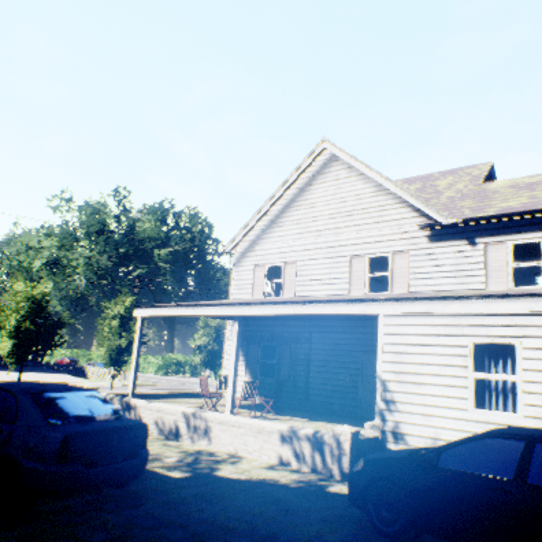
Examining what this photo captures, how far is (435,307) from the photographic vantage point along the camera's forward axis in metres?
9.82

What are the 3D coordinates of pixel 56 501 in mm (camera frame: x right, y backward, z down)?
(-3168, -6589, 3433)

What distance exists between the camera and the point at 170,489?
295 inches

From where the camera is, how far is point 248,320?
20.0m

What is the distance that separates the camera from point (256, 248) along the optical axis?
2059 cm

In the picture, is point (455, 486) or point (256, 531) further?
point (256, 531)

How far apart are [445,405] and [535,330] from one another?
2.43m

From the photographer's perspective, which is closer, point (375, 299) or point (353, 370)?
point (375, 299)

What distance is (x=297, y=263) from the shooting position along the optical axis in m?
18.9

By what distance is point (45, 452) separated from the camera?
19.5 ft

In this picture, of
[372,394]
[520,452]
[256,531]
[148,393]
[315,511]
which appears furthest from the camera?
[148,393]

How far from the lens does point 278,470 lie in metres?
9.24

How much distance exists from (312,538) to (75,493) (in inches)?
128

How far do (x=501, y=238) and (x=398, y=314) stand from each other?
6.05m

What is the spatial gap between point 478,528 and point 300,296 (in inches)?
537

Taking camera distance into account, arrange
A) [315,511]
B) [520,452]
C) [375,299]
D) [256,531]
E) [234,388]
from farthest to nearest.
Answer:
[234,388] → [375,299] → [315,511] → [256,531] → [520,452]

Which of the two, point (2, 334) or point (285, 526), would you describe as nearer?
point (285, 526)

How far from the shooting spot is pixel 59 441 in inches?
235

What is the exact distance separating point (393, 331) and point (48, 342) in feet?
78.6

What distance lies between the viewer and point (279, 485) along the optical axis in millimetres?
8108

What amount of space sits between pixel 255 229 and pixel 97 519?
15934 millimetres

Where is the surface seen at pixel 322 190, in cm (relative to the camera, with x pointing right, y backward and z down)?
(226, -1889, -344)

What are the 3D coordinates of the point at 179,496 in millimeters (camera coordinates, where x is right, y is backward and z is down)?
(-1472, -7155, 3684)
